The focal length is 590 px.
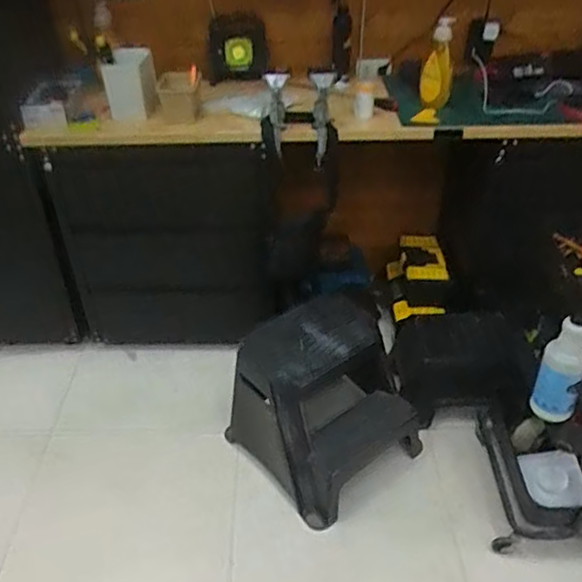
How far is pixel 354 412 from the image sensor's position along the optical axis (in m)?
1.69

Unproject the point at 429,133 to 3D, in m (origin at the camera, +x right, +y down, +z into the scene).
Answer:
(0.391, -0.444, 1.678)

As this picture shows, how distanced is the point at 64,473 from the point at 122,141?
46.57 inches

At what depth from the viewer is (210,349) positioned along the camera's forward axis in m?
2.12

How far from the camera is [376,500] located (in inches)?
64.93

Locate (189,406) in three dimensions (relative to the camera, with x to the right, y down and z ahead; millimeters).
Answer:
(-360, 413, 2078)

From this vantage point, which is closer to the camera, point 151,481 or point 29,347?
point 151,481

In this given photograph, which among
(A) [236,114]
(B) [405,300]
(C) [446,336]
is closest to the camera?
(A) [236,114]

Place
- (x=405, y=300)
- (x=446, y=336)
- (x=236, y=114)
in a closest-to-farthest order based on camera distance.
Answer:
(x=236, y=114) < (x=446, y=336) < (x=405, y=300)

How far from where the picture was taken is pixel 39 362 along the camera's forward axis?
2256 millimetres

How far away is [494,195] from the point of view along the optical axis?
1857mm

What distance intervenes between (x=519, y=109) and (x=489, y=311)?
1.967 ft

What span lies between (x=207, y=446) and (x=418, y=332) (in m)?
0.81

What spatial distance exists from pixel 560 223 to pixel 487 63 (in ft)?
1.78

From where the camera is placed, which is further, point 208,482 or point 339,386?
point 208,482

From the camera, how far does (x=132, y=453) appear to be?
2.06 meters

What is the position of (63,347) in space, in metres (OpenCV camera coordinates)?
(-0.891, 0.223, 2.290)

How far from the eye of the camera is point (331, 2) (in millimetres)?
1774

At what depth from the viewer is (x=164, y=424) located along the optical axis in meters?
2.08

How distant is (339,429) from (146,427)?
2.619ft

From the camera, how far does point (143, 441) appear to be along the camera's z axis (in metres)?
2.07

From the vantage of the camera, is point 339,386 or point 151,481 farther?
point 151,481

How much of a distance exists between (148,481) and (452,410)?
1060 mm
